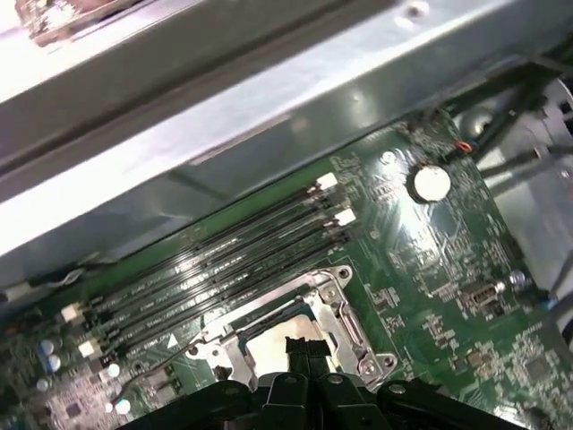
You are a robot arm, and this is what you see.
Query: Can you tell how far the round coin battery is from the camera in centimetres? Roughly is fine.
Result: It's about 20 cm away.
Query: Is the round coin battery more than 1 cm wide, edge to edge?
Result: Yes.
